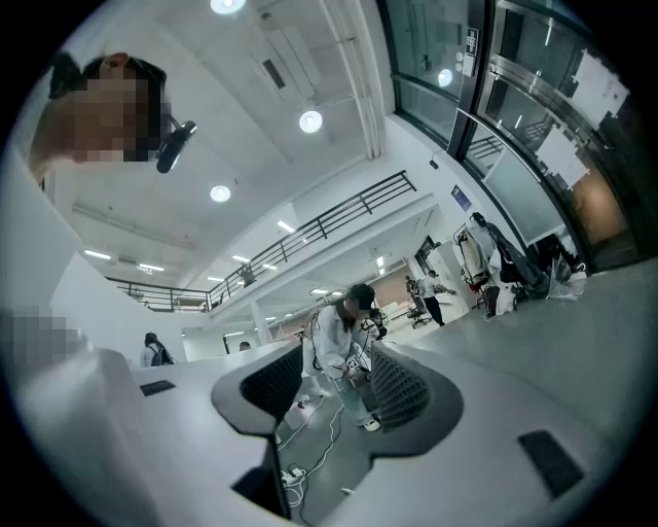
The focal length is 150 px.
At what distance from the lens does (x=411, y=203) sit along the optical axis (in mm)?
3116

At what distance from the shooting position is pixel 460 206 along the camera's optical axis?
7.554 feet

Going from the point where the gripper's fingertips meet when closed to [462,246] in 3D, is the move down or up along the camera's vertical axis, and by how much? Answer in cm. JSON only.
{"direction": "up", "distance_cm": 39.6}

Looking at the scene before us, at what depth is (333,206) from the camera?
3.985 metres

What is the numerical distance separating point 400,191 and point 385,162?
1.155 meters

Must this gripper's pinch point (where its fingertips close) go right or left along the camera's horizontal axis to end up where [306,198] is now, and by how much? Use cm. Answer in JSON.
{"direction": "left", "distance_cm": 78.8}

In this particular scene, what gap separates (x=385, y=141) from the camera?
3.464 meters

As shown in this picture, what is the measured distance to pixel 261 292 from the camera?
4028 mm

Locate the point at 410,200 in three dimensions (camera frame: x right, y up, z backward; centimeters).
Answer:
(171.8, 146.9, -310.7)

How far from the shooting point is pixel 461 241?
2266 millimetres

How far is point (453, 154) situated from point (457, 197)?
0.760 metres

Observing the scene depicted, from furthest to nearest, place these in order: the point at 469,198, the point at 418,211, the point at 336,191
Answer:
1. the point at 336,191
2. the point at 418,211
3. the point at 469,198

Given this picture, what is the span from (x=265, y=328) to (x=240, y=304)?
3.882 feet

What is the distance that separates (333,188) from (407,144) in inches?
86.90

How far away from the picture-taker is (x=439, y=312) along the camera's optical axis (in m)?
3.269

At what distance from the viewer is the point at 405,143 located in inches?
108.72

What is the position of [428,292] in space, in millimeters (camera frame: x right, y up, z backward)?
(2270, -644, -3372)

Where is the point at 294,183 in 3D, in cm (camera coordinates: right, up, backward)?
(-124.1, 261.1, -450.9)

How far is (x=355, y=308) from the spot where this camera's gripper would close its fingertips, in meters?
1.058

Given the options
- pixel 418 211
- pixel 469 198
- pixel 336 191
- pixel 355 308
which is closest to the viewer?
pixel 355 308

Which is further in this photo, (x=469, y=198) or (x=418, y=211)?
(x=418, y=211)

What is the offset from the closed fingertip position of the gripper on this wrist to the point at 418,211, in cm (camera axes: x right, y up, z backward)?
(189.6, 126.2, -298.2)

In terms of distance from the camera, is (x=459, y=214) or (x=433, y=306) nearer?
(x=459, y=214)

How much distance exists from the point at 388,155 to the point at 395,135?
3.066 ft

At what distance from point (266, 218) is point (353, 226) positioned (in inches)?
119.74

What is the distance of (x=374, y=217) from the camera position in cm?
331.1

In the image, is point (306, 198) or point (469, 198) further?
point (306, 198)
